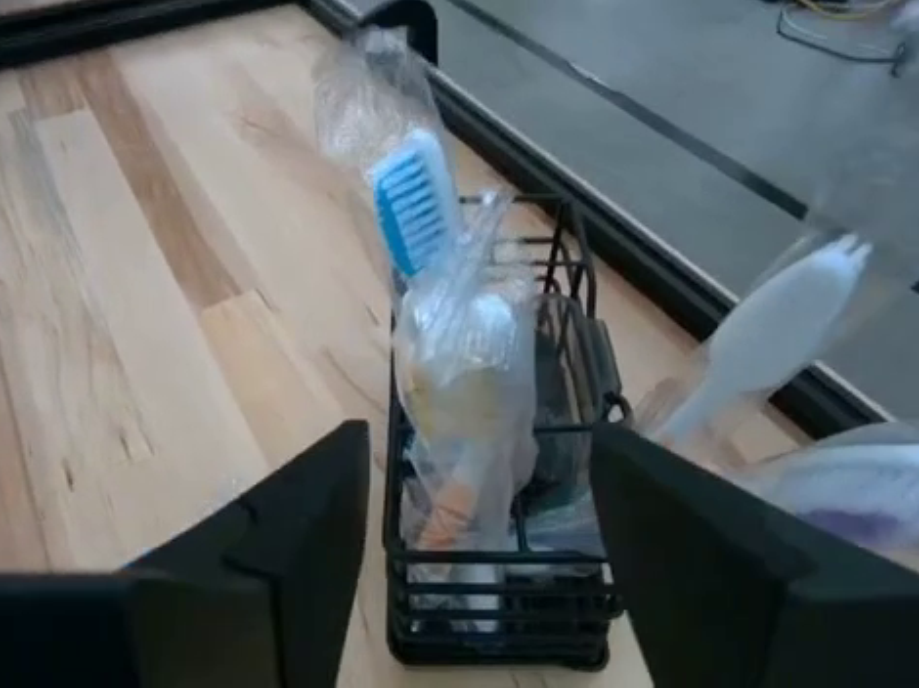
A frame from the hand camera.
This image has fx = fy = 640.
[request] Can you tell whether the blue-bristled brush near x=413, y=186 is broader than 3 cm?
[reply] No.
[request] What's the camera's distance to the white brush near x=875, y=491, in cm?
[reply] ~9 cm.
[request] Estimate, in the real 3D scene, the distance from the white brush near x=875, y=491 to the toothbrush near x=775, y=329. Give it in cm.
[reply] ~3 cm.
